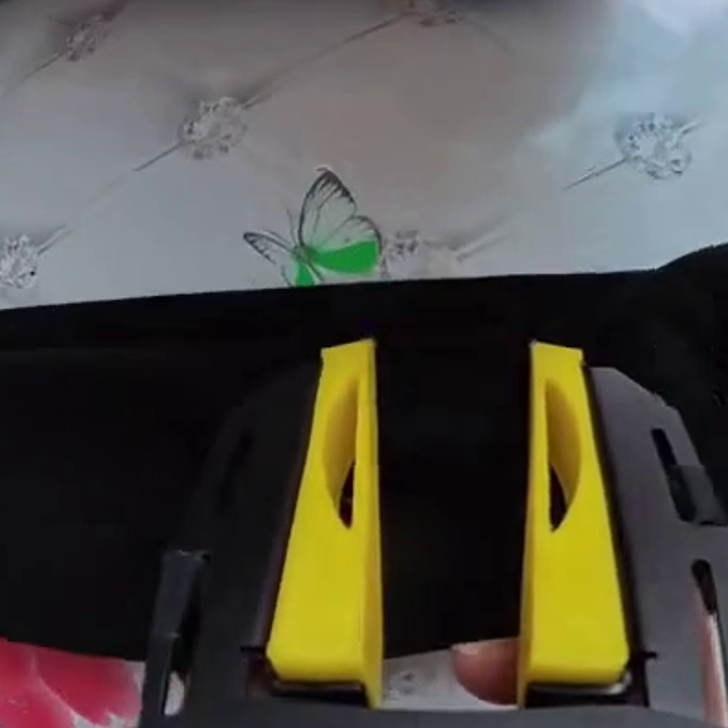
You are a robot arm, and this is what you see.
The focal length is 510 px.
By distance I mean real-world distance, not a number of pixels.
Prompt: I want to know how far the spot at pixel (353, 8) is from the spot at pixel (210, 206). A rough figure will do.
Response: around 0.13 meters

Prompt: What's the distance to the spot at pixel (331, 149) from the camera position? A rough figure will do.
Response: around 0.22 meters

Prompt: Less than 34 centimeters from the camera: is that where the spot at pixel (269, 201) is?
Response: yes

